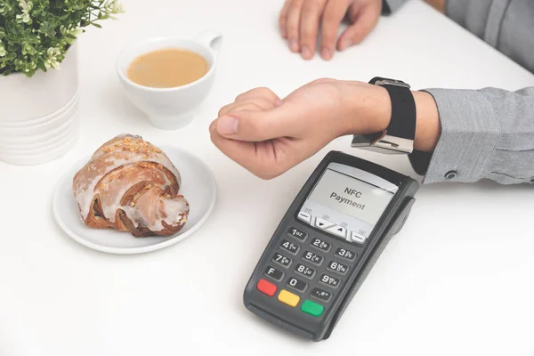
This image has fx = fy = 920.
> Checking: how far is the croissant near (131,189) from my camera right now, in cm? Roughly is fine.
86 cm
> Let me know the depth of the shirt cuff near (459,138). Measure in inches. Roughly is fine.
36 in
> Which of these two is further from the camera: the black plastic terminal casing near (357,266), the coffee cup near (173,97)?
the coffee cup
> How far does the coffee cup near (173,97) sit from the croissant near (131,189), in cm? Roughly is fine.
14 cm
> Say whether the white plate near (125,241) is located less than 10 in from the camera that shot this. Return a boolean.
false
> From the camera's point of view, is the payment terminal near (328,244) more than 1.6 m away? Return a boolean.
false
